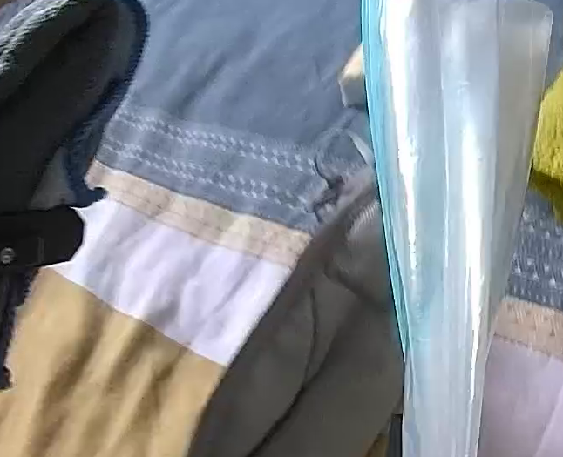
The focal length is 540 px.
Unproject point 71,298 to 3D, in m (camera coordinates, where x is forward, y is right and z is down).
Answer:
(0.290, -0.119, 0.035)

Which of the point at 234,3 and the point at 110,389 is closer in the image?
the point at 110,389

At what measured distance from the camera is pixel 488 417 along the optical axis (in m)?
0.193

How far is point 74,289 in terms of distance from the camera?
294 mm

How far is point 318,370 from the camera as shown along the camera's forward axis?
215mm

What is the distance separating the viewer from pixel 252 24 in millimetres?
434

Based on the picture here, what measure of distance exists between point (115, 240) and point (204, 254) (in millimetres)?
62

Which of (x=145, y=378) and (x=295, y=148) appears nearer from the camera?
(x=145, y=378)

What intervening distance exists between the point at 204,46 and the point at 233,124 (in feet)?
0.394

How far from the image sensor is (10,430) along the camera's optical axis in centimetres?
24.7

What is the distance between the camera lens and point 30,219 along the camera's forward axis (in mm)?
145

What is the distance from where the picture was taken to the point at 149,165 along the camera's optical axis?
34.3 centimetres

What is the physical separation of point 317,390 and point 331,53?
25.1 cm

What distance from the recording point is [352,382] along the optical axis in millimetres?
209

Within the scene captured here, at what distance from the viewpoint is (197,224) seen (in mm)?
300

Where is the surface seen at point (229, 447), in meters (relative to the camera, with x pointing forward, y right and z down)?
(0.201, -0.023, 0.083)

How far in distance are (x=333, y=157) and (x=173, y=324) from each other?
0.125 meters

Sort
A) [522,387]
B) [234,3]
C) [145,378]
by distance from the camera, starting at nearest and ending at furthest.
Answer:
[522,387] < [145,378] < [234,3]

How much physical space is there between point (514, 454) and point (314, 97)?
0.246 m

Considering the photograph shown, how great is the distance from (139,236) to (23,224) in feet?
0.528

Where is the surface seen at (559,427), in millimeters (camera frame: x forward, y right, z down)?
(181, 105, 77)

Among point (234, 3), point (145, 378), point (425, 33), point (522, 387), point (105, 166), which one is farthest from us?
point (234, 3)

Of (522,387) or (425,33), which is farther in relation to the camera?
(522,387)
